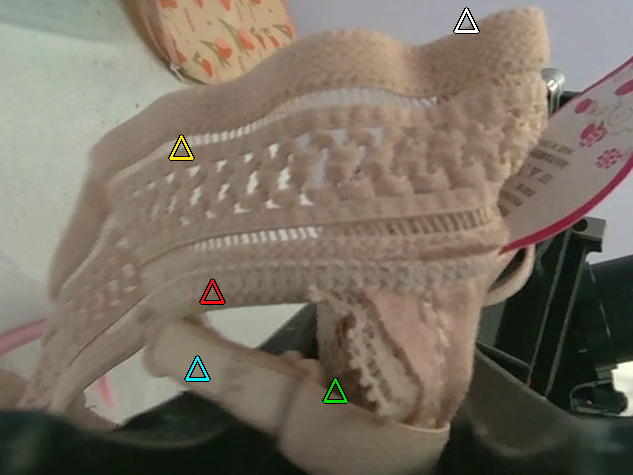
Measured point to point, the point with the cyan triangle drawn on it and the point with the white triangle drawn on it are 30in apart.
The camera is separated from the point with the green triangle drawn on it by 3in.
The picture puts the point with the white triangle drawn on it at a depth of 29in.
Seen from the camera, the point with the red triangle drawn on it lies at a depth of 3in.
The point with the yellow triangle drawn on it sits 3in from the camera.
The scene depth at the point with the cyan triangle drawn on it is 3in.
